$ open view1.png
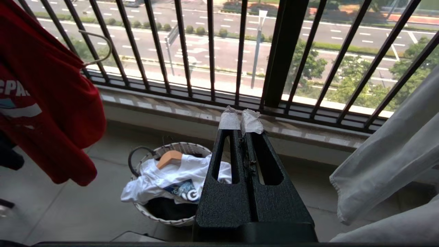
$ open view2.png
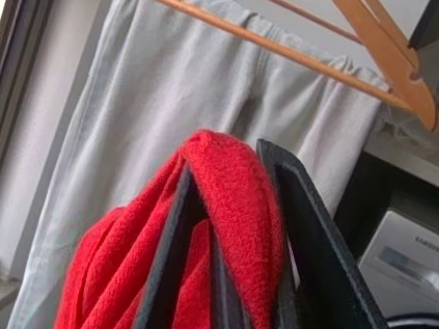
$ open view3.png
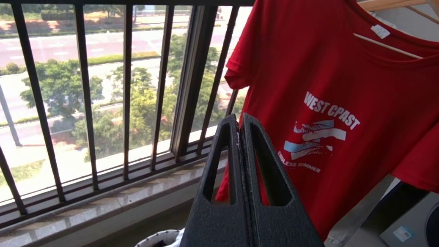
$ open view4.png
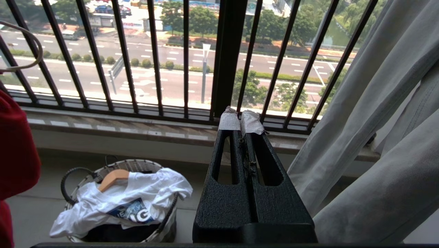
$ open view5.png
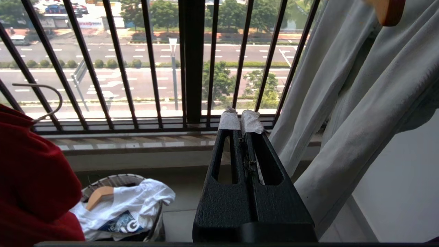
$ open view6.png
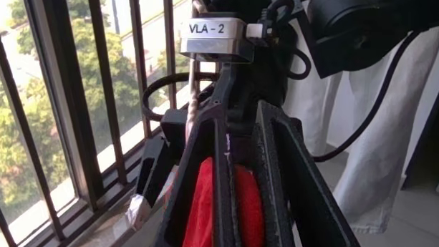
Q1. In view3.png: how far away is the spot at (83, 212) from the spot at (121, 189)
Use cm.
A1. 16.9

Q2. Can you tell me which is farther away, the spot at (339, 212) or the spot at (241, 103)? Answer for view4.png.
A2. spot at (241, 103)

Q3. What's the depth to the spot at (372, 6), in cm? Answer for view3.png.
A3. 58.3

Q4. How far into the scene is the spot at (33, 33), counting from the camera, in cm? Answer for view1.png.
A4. 31.7

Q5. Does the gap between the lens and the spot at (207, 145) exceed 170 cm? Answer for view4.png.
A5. no

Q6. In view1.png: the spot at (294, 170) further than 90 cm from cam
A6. yes

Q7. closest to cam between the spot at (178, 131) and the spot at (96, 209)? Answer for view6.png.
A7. spot at (178, 131)

